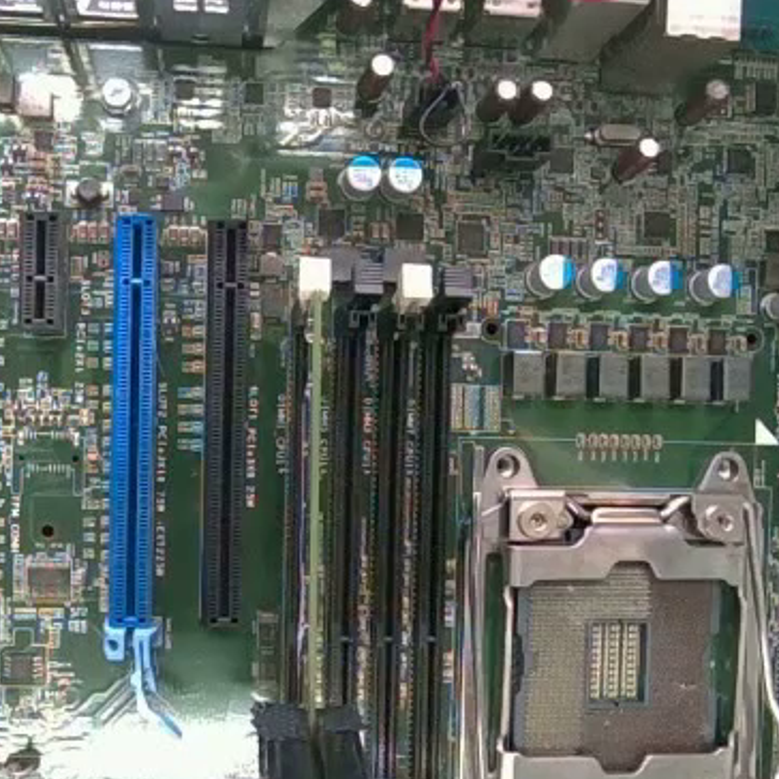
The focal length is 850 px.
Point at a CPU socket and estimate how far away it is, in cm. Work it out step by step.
Pixel: (615, 696)
Edges: (458, 652), (766, 659)
Size in pixels = √((766 − 458)² + (659 − 652)²) = 308 px
Physical size ≈ 7.8 cm
Depth = focal length × physical size / size in pixels = 850 × 7.8 / 308 = 21.5 cm
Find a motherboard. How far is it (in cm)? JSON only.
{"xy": [116, 396], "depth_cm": 18.5}
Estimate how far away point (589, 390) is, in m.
0.20
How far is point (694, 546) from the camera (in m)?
0.20
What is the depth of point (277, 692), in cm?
19.8
